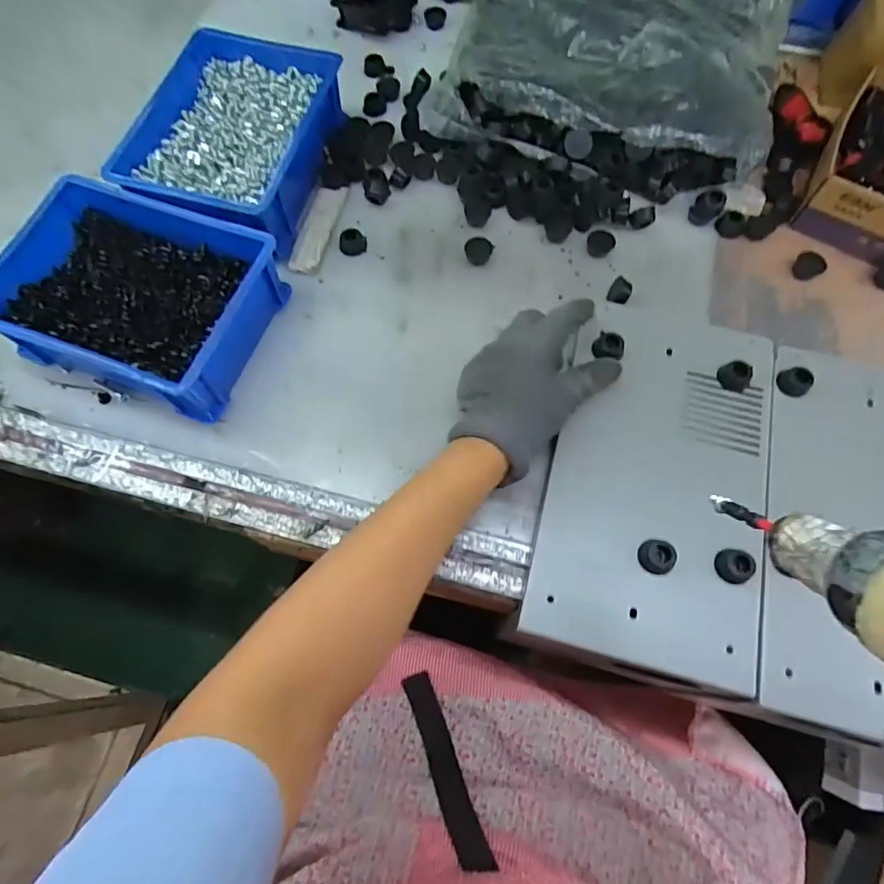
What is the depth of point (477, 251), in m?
0.47
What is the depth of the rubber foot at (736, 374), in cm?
41.8
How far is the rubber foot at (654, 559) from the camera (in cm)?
36.3
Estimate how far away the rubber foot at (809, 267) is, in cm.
46.8
